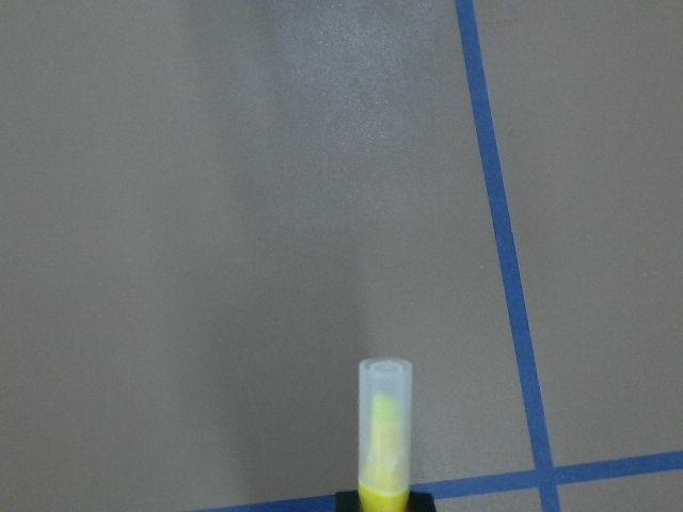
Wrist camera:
the spot at x=467, y=288 distance from viewpoint: 28.4 cm.
distance from the spot at x=145, y=150 to the spot at x=351, y=223: 13.7 cm.
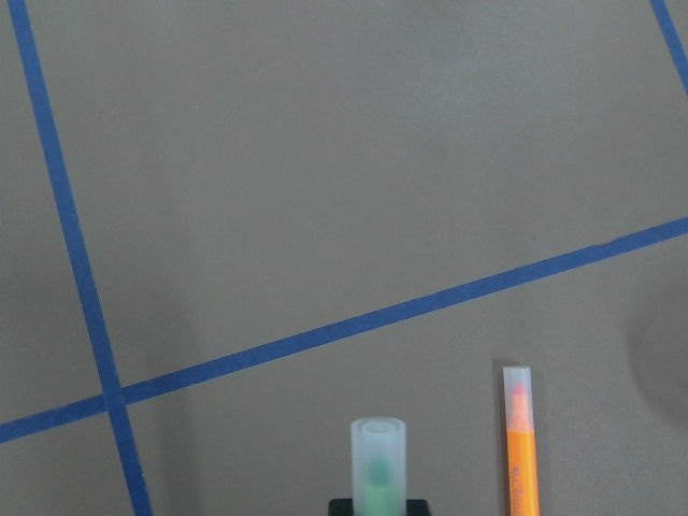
the spot at x=507, y=73 distance from viewpoint: 32.1 cm.
distance from the spot at x=122, y=292 to the spot at x=481, y=68: 26.1 cm.
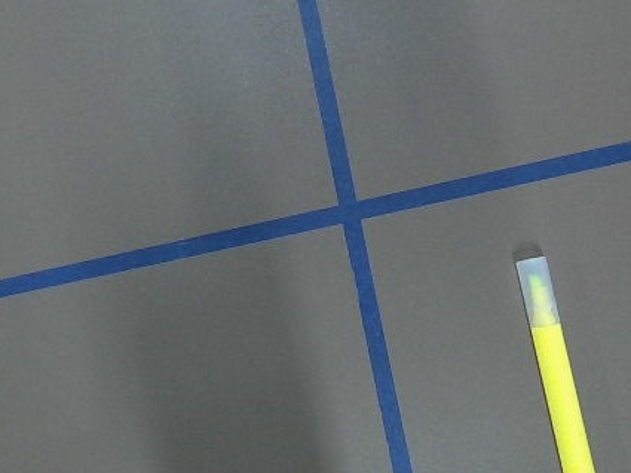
the spot at x=391, y=43 distance from viewpoint: 37.6 cm.
distance from the spot at x=550, y=399 to the spot at x=46, y=272: 28.3 cm.
